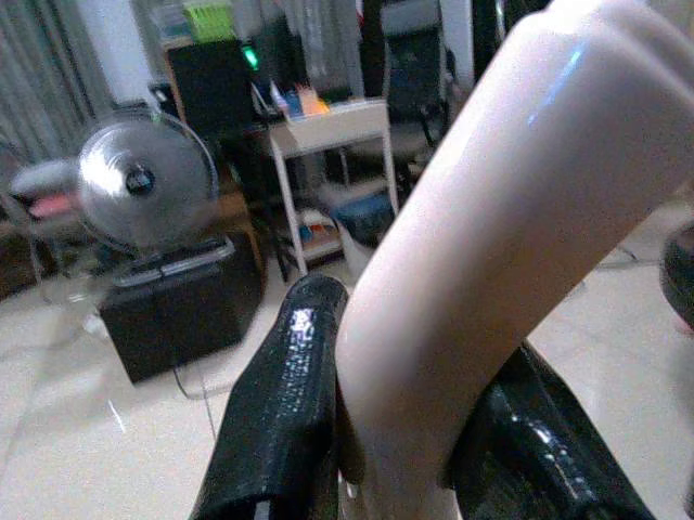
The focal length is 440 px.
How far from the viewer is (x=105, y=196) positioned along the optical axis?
1.20 meters

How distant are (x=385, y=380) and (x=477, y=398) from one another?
14 mm

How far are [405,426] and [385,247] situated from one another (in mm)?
26

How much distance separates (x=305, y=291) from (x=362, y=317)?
0.02 m

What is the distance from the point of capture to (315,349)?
0.205ft

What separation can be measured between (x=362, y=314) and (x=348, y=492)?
35 mm

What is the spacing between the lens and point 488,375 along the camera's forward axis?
60 millimetres

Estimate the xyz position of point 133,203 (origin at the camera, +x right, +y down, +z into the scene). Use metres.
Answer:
(-0.598, -0.148, 1.219)

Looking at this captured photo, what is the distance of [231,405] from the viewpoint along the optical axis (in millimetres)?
57

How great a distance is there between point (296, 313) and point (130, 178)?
130.0 centimetres

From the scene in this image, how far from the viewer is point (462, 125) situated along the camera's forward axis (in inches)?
2.44

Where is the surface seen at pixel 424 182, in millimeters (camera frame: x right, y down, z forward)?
(11, -10, 61)

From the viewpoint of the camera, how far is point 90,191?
119.4 centimetres

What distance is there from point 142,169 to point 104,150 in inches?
4.60

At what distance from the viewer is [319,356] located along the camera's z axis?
6.2cm

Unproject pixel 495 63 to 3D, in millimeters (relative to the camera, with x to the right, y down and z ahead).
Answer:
(22, -29, 64)

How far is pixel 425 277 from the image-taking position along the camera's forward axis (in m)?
0.06

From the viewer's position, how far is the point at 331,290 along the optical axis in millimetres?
79
